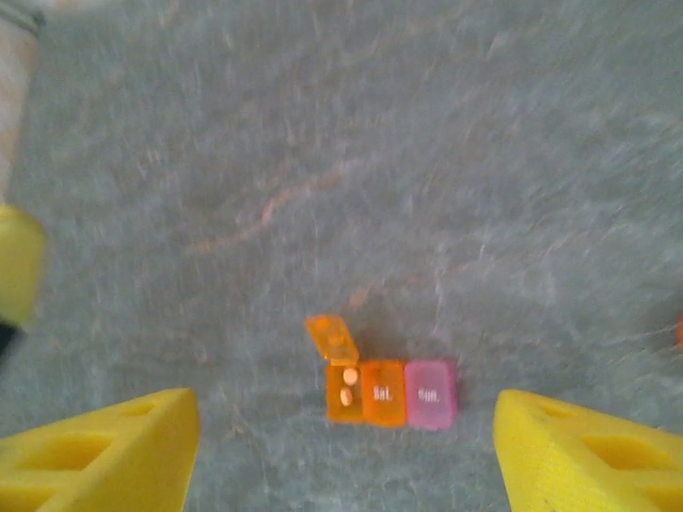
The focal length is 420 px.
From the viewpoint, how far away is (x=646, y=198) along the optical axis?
24.0cm

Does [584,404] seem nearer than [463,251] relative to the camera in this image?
Yes

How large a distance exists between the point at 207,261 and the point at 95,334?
169mm

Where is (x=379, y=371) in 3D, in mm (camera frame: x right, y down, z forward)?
(22, 78, 273)

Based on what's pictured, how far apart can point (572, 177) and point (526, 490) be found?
229 mm

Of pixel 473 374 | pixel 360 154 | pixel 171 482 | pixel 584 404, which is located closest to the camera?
pixel 171 482

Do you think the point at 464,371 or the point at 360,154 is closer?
the point at 464,371

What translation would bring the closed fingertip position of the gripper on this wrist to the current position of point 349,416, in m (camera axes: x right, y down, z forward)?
(0.002, 0.076, 0.190)

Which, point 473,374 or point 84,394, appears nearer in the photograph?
point 473,374

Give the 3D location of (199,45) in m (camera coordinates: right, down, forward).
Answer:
(-0.154, -0.217, 0.434)

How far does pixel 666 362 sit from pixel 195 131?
418 mm

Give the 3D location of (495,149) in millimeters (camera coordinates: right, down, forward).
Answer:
(102, -70, 282)

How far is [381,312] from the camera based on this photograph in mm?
302

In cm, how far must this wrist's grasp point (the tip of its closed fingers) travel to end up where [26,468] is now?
5.8

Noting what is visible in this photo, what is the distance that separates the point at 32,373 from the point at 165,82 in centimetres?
36.8

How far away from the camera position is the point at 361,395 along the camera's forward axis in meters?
0.29

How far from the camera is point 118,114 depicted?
47.8 cm

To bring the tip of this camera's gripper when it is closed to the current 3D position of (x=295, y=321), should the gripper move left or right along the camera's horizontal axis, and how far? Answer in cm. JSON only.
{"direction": "left", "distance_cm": 4.1}

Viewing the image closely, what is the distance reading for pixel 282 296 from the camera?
0.34 metres

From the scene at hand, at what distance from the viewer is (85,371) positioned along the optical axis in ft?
1.44

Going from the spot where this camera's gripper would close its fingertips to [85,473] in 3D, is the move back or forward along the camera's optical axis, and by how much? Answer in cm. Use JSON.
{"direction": "back", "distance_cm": 3.5}

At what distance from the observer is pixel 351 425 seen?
0.980 feet

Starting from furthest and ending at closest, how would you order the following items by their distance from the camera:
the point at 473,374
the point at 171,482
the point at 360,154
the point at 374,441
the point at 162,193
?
1. the point at 162,193
2. the point at 360,154
3. the point at 374,441
4. the point at 473,374
5. the point at 171,482

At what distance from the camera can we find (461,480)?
261 mm

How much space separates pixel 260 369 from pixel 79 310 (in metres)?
0.26

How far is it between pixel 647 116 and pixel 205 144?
35.7 cm

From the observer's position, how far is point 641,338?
23.1 centimetres
